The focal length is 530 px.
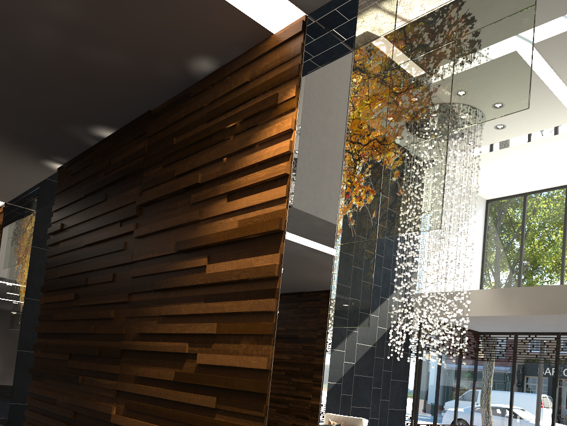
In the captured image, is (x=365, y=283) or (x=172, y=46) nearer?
(x=172, y=46)

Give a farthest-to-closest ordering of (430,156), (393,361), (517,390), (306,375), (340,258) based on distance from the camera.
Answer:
(517,390) → (393,361) → (340,258) → (430,156) → (306,375)

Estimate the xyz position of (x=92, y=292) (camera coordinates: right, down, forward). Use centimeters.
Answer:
(-126, 51, 342)

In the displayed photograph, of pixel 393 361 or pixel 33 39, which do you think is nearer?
pixel 33 39

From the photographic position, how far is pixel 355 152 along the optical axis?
3.77 metres

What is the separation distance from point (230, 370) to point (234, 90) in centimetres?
135

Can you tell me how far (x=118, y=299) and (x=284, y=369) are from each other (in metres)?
1.43

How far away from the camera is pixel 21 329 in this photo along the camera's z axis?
536cm

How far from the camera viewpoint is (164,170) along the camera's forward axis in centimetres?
307

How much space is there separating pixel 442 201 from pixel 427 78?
32.0 inches

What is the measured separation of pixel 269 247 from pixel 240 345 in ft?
1.41

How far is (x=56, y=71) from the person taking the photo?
10.0ft

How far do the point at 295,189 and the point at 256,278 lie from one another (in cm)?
40

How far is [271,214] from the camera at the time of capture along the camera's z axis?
2.26m

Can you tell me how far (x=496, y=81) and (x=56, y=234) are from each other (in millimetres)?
3227

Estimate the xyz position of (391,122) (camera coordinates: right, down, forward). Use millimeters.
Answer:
(691, -554, 3606)

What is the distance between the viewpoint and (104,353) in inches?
121

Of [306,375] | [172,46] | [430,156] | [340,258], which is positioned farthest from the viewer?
[340,258]

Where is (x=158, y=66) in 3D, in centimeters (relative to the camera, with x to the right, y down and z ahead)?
(-64, -72, 292)

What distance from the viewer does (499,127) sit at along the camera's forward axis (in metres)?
9.74

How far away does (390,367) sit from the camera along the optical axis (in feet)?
31.4

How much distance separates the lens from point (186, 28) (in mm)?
2613

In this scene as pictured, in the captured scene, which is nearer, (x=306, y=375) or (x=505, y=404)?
(x=306, y=375)
